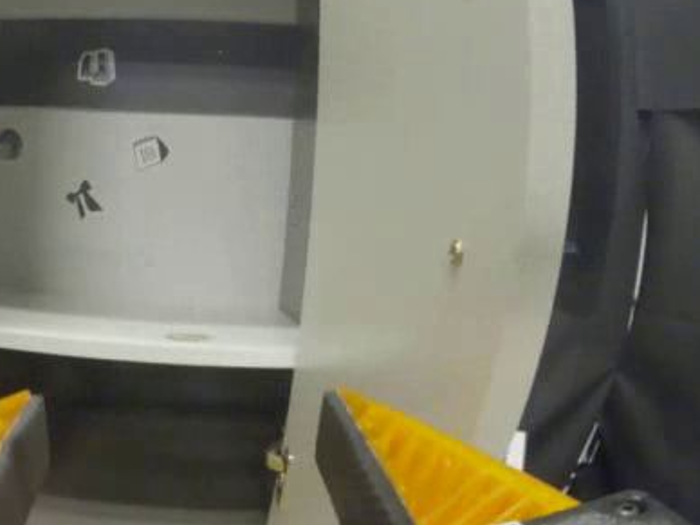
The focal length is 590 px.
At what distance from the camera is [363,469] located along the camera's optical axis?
0.398 feet

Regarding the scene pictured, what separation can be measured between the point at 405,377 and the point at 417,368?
0.040 ft

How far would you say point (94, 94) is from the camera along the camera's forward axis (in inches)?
20.80

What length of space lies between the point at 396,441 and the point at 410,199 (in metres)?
0.096

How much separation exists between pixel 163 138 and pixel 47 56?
0.530 feet

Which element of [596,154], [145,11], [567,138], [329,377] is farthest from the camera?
[596,154]

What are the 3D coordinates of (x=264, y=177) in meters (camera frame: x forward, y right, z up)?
(0.586, -0.087, 0.099)

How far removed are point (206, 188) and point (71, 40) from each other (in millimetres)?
230

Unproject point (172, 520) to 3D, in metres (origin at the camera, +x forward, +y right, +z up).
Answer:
(0.478, -0.144, -0.280)

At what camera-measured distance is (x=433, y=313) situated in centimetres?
17.7

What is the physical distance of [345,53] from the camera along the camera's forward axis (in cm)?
28.1

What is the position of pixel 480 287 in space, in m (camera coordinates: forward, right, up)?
(0.147, 0.034, -0.008)

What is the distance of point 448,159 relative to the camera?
166 millimetres

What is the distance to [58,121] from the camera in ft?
1.737

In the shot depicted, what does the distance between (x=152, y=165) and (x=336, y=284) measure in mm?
351

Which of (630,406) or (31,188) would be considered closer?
(31,188)

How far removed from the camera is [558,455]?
110.4cm

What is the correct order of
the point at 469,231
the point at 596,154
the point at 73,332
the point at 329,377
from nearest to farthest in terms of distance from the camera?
the point at 469,231 → the point at 329,377 → the point at 73,332 → the point at 596,154

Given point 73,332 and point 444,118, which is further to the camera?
point 73,332

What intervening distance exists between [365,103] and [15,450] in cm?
20.8

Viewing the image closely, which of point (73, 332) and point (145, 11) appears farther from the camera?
point (145, 11)

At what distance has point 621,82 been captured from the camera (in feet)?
2.960

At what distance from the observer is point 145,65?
0.529m
